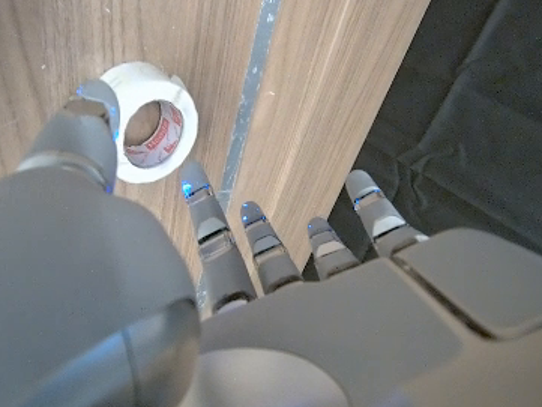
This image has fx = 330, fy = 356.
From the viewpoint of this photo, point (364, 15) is 0.336 metres away.
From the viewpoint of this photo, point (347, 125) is 0.441 metres away.
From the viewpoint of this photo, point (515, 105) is 0.378 metres away.
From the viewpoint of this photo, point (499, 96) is 0.385 metres away.
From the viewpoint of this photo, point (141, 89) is 0.179 metres away.
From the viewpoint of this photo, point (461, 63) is 0.401 metres away.
